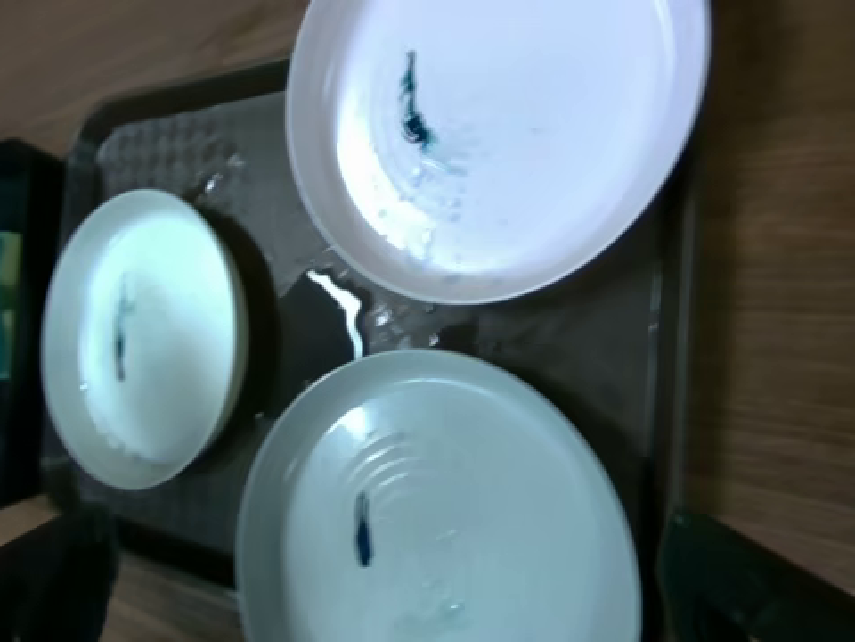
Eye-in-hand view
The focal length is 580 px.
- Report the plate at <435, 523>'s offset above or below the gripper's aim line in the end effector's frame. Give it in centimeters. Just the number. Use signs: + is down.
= 12.1
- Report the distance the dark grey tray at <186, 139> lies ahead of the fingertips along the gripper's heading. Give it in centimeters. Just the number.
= 31.4
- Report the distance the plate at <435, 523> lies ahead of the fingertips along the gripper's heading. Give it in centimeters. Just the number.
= 12.8
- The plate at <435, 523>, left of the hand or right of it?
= right
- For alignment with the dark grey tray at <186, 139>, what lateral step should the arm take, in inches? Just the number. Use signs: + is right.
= -5.2
